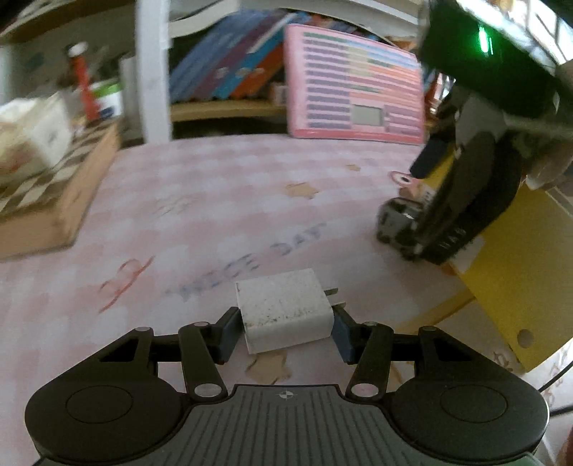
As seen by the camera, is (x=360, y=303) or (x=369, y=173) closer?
(x=360, y=303)

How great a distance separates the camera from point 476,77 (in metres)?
0.065

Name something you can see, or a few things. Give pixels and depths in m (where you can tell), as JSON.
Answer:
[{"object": "pink keyboard toy", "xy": [355, 97], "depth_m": 0.422}, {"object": "car", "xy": [397, 224], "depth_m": 0.223}, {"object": "wooden chessboard box", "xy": [53, 193]}, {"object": "pink checked mat", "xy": [200, 200], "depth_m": 0.261}, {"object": "yellow box", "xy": [516, 283], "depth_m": 0.157}, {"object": "white plug-in charger", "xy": [287, 310], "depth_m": 0.133}]

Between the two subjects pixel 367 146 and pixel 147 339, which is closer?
pixel 147 339

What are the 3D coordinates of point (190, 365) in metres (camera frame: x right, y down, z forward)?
(-0.029, 0.035, 0.071)

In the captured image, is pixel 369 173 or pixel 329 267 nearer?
pixel 329 267

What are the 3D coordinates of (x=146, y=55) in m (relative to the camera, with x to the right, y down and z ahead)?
(-0.200, -0.274, 0.268)

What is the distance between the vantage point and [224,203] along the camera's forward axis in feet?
0.857

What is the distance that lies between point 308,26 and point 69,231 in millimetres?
470

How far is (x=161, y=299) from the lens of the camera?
0.172 m

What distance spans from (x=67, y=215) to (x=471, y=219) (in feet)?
0.994

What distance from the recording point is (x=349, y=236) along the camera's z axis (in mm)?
244

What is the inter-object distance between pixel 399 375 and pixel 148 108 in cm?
44.6

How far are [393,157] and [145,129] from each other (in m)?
0.412

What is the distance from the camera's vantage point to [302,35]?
0.352m

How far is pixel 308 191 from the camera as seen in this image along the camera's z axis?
29.6cm

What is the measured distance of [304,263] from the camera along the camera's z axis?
0.699ft

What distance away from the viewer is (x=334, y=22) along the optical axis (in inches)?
14.93
